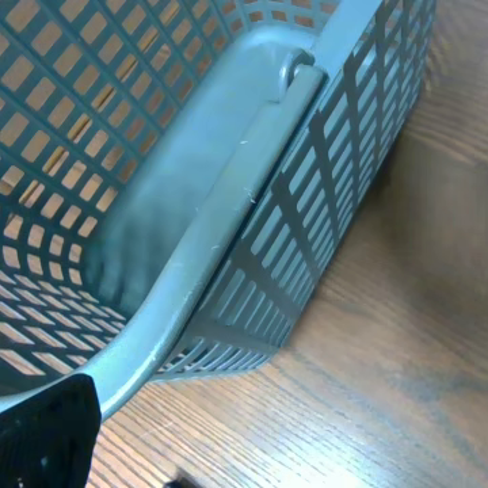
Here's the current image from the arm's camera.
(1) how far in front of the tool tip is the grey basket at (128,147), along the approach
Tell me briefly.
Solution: Approximately 37 cm.
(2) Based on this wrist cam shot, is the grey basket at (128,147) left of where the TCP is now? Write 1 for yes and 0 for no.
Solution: 1
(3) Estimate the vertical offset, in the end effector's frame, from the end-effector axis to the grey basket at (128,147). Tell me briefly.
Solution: It's 3 cm down in the gripper's frame.
